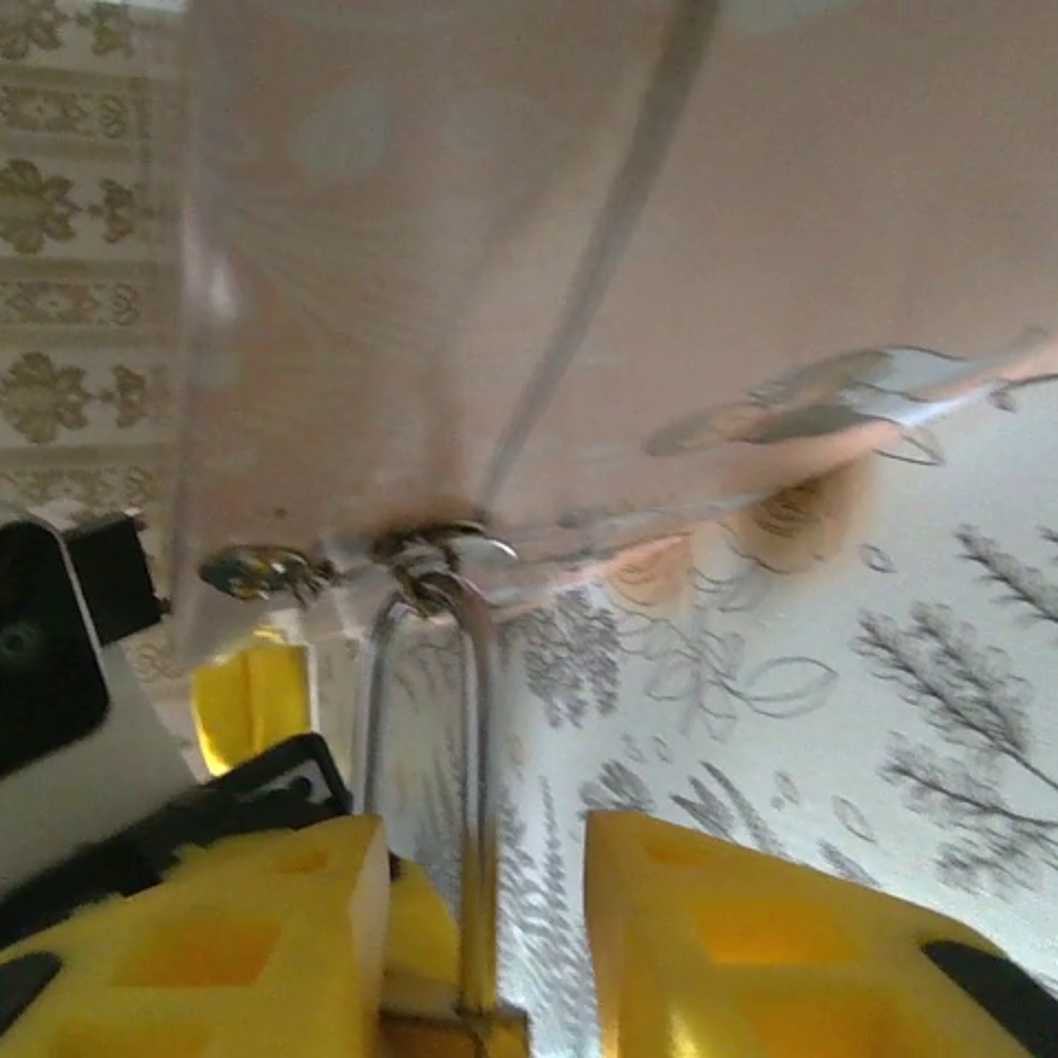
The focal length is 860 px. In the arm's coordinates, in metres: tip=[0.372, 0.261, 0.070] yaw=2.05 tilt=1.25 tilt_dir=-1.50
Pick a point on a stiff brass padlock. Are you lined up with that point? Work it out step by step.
Stiff brass padlock: at (433, 1015)
Spot straight below the gripper: (886, 784)
Error right in the picture ~ -0.003 m
Error up in the picture ~ -0.018 m
Picture right, in the arm's axes = (cos(yaw), sin(yaw)) = (cos(2.05), sin(2.05)) = (-0.461, 0.887)
Picture up, in the arm's axes = (-sin(yaw), cos(yaw)) = (-0.887, -0.461)
Move = error right * picture right + error up * picture up = -0.003 * (-0.461, 0.887) + (-0.018) * (-0.887, -0.461) = (0.017, 0.006) m
Goal = tip + move = (0.372, 0.261) + (0.017, 0.006) = (0.389, 0.267) m
Distance to move = sqrt(0.017**2 + 0.006**2) = 0.018 m
Lined up (within 0.02 m)? 0.018 < 0.02, so yes
